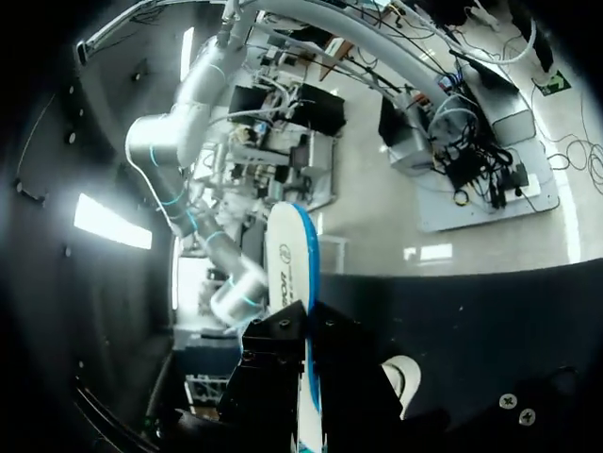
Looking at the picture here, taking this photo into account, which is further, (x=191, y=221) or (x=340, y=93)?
(x=340, y=93)

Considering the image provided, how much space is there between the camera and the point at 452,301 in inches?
8.55

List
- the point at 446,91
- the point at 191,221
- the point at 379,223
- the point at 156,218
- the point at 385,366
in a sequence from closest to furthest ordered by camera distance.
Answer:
the point at 385,366 < the point at 191,221 < the point at 446,91 < the point at 379,223 < the point at 156,218

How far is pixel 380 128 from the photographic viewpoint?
747 mm

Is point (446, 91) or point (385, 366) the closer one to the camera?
point (385, 366)

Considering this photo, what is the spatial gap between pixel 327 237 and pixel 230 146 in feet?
4.33

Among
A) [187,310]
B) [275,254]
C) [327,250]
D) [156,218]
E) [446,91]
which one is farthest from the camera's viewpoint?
[187,310]

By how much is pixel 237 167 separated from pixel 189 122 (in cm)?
338.4

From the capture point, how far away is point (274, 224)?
136 millimetres

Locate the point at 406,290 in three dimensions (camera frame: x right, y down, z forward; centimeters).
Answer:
(17.1, 9.9, 30.2)

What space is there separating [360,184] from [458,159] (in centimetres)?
91.7

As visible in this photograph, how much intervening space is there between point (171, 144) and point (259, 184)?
141.19 inches

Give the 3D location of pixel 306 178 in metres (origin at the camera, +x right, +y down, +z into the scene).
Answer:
(-0.004, -0.627, 2.297)

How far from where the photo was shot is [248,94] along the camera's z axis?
1.59m

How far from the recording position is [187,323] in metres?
4.18

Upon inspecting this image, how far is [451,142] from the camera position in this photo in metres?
0.68

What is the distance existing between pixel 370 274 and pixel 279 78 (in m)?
4.43

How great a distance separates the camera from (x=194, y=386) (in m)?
2.60

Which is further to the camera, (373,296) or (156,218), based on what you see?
(156,218)

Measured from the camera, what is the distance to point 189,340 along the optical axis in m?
1.48

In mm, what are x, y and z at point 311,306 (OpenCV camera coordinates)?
(2, 40, 102)

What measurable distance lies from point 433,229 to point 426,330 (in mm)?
816

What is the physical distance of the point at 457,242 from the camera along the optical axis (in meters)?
0.79
